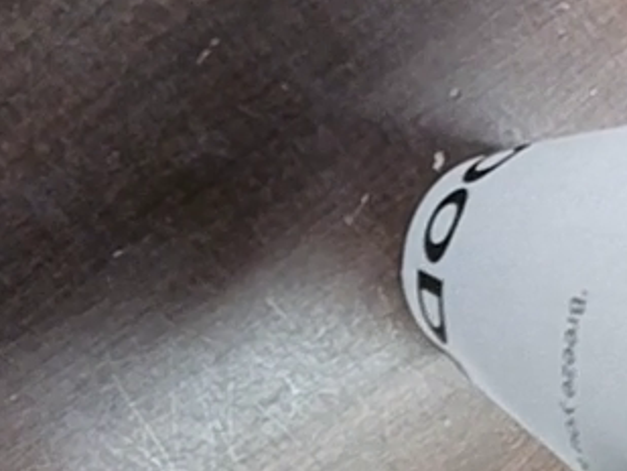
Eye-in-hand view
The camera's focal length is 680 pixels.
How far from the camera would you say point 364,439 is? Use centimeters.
19.0cm.

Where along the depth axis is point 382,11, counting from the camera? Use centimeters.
17.6cm.

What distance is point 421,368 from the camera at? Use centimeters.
19.2cm.

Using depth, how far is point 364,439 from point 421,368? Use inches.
1.0in.

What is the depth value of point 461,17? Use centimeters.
18.2cm.

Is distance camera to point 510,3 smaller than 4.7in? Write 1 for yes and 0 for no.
0

